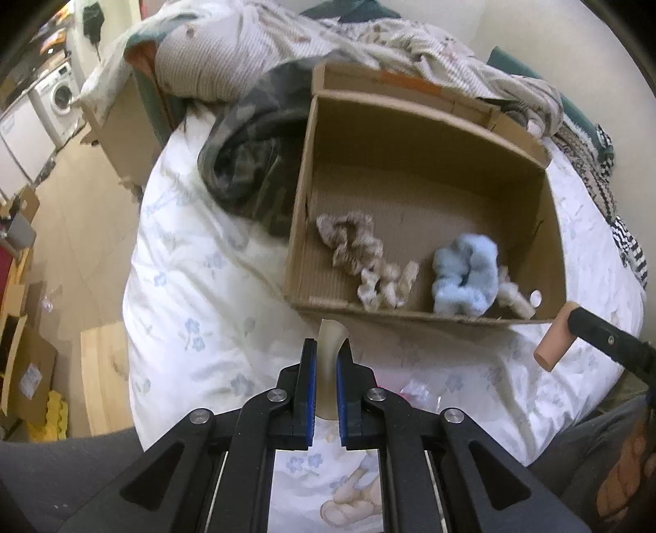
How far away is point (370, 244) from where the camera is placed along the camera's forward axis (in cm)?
23.8

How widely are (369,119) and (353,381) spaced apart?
22.7 cm

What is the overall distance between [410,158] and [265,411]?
0.287 metres

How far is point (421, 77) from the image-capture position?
36.5 cm

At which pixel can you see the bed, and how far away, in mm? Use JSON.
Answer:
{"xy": [197, 311], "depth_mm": 229}

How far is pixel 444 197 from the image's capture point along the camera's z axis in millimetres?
290

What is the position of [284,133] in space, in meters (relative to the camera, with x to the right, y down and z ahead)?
(-0.052, -0.185, 0.281)

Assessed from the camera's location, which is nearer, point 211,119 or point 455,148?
point 455,148

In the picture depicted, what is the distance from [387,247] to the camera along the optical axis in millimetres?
270

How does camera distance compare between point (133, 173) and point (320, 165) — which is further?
point (133, 173)

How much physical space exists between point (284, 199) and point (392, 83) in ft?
0.856

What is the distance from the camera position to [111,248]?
2.491 feet

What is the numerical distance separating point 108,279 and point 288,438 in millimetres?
1052

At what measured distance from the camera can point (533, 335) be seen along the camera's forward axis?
24.1 cm

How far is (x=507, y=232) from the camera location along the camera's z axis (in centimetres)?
28.2

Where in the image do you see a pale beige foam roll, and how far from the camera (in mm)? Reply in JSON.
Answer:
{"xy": [331, 340], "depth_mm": 115}

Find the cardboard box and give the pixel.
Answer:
(549, 229)

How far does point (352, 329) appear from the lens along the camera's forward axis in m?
0.237

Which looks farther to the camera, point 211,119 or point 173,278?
point 211,119

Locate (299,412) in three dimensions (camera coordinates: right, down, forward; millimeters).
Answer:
(-8, 42, 71)
